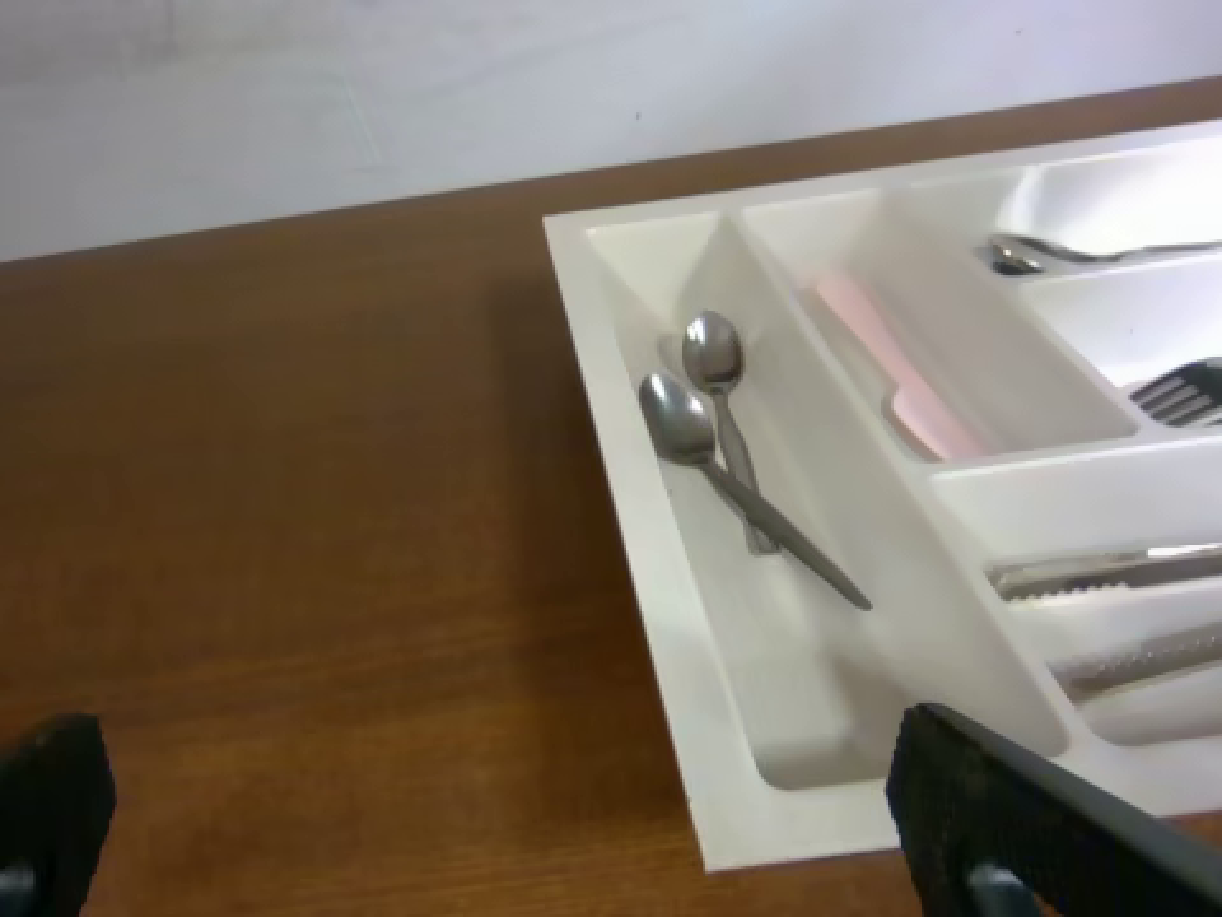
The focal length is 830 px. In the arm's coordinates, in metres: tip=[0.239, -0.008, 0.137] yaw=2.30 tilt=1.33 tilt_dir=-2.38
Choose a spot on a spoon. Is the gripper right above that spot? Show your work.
Spoon: pixel (675, 416)
Where the gripper would land: below the picture
Error right in the picture ≈ 0.056 m
Error up in the picture ≈ 0.222 m
Picture right, in the arm's axes = (cos(yaw), sin(yaw)) = (cos(2.30), sin(2.30)) = (-0.666, 0.746)
Picture up, in the arm's axes = (-sin(yaw), cos(yaw)) = (-0.746, -0.666)
Move = error right * picture right + error up * picture up = 0.056 * (-0.666, 0.746) + 0.222 * (-0.746, -0.666) = (-0.203, -0.106) m
Goal = tip + move = (0.239, -0.008) + (-0.203, -0.106) = (0.036, -0.114) m
Length of the move = sqrt((-0.203)^2 + (-0.106)^2) = 0.229 m
Lined up (within 0.02 m)? 0.229 >= 0.02, so no
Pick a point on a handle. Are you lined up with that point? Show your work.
Handle: pixel (734, 444)
Where the gripper would land: below the picture
Error right in the picture ≈ 0.080 m
Error up in the picture ≈ 0.219 m
Picture right, in the arm's axes = (cos(yaw), sin(yaw)) = (cos(2.30), sin(2.30)) = (-0.666, 0.746)
Picture up, in the arm's axes = (-sin(yaw), cos(yaw)) = (-0.746, -0.666)
Move = error right * picture right + error up * picture up = 0.080 * (-0.666, 0.746) + 0.219 * (-0.746, -0.666) = (-0.217, -0.086) m
Goal = tip + move = (0.239, -0.008) + (-0.217, -0.086) = (0.022, -0.094) m
Length of the move = sqrt((-0.217)^2 + (-0.086)^2) = 0.233 m
Lined up (within 0.02 m)? 0.233 >= 0.02, so no
